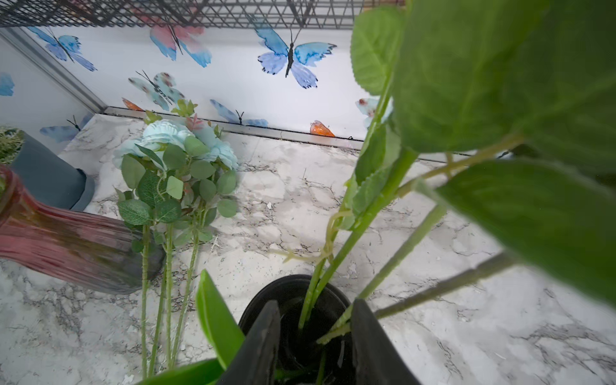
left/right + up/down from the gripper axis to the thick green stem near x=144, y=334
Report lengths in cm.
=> It's 25.6 cm left and 24.4 cm down in the gripper's frame.
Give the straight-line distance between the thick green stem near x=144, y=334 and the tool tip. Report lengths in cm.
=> Close to 38.0 cm.
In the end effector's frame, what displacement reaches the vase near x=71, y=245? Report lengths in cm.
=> In the end effector's own frame, reaching the vase near x=71, y=245 takes a move of 28.8 cm left, 8.2 cm down and 14.0 cm forward.
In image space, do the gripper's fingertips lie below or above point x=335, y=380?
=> The gripper's fingertips appear above point x=335, y=380 in the shot.
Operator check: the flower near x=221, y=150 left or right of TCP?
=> Left, I think.
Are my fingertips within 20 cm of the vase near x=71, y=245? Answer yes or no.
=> No.
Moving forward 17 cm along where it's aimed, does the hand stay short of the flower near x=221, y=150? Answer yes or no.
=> Yes.
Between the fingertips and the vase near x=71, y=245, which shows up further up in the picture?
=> In the picture, the vase near x=71, y=245 appears further up.
